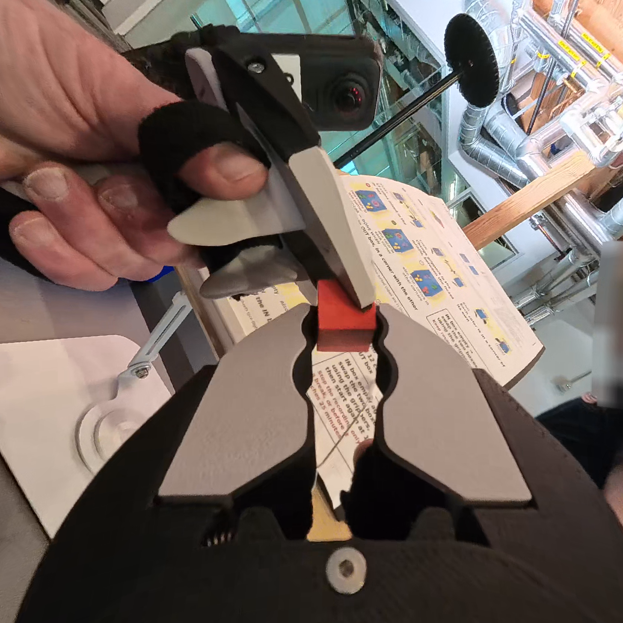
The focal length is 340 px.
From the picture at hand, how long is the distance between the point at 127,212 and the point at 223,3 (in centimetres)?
578.3

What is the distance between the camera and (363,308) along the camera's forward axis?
0.120 metres

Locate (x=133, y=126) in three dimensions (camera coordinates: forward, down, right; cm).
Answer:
(13.3, -6.4, -6.1)

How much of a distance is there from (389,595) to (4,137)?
0.175 meters

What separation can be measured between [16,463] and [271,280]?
0.235 m

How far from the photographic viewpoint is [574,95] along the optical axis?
2.799 m

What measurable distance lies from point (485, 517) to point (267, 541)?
0.037m

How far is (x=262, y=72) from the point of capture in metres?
0.128

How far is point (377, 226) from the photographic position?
371 millimetres

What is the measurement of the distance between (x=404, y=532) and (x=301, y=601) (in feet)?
0.436

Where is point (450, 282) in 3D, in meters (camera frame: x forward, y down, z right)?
(0.375, -0.032, 0.160)

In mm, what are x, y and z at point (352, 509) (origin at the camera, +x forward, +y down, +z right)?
(207, 125, 28)

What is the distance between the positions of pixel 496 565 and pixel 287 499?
41 millimetres

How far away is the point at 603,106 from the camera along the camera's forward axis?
219.3cm

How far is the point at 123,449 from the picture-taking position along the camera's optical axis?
74 mm

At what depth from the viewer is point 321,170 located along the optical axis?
0.119m

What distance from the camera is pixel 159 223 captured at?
0.147 meters

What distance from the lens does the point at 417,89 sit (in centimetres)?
389.3
